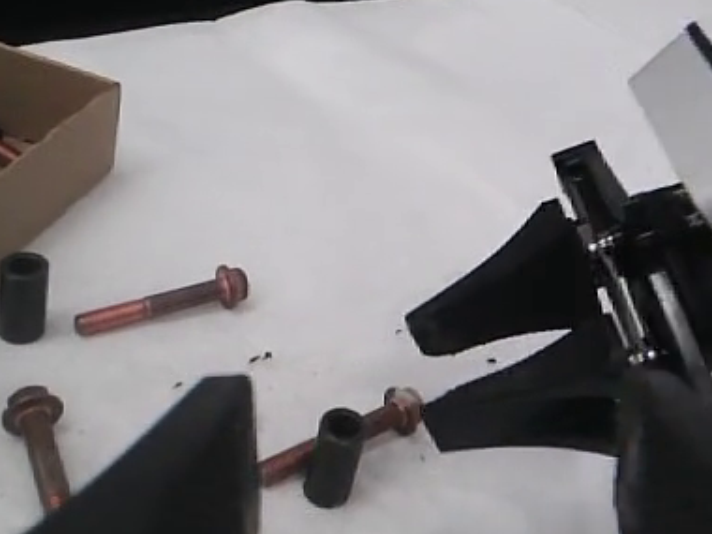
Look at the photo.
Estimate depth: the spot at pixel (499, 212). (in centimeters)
Depth: 53.9 cm.
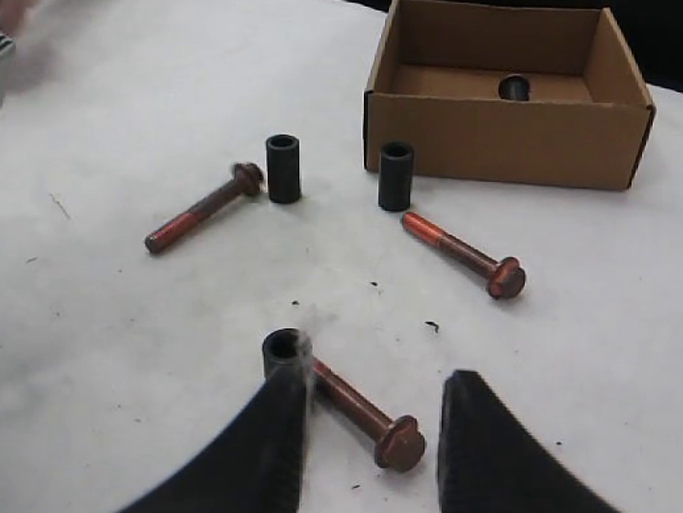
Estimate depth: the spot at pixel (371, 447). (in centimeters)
Depth: 22.5 cm.
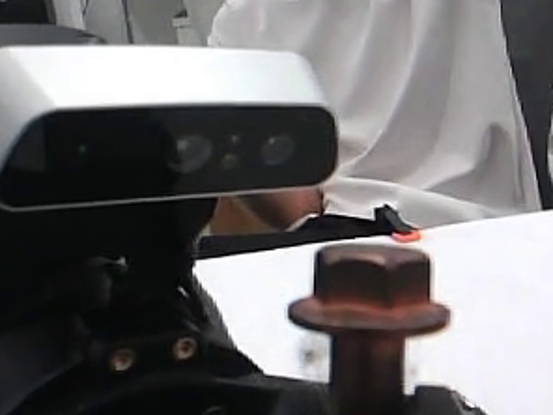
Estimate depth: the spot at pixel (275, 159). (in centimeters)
Depth: 16.8 cm.
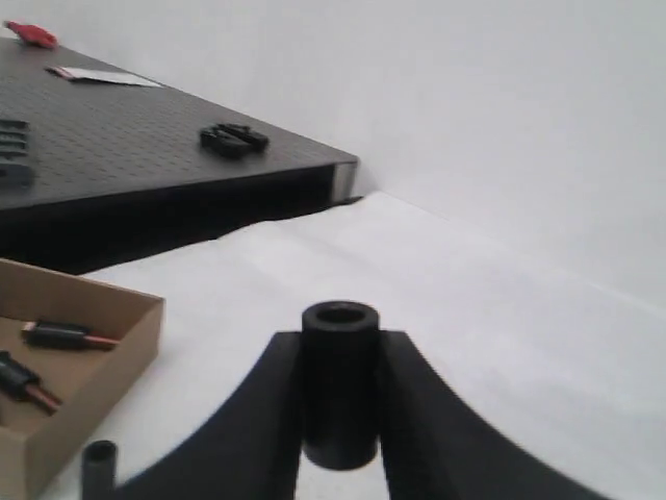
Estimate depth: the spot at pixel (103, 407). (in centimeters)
Depth: 33.3 cm.
